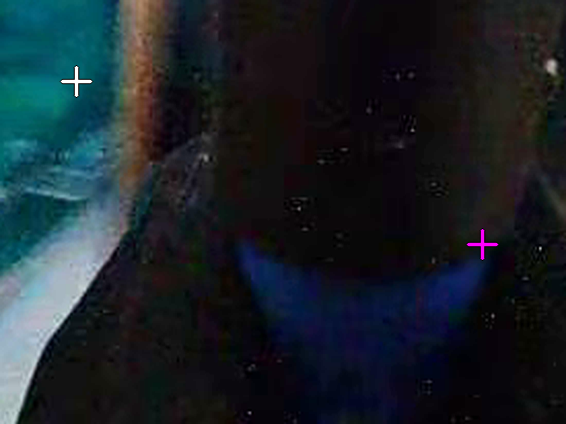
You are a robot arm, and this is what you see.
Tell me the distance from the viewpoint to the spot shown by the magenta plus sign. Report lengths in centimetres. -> 6.3 cm.
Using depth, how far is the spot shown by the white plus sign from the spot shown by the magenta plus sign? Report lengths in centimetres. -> 47.7 cm.
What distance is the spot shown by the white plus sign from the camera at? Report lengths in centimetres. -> 51.0 cm.
